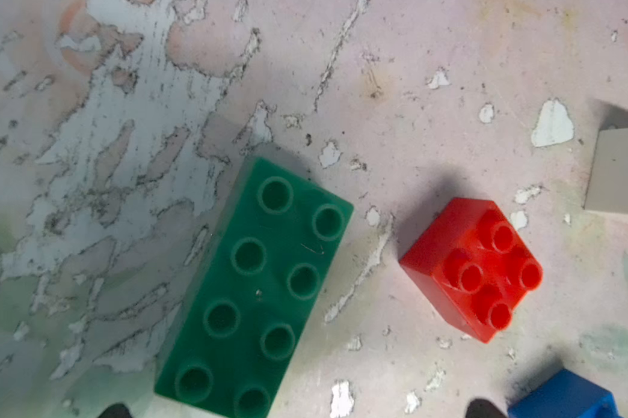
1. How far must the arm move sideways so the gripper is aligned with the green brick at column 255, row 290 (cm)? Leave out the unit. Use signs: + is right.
-1.1
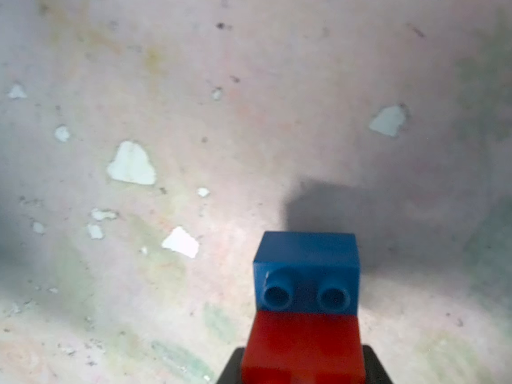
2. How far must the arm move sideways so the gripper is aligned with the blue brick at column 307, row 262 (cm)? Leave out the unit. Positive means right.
0.4
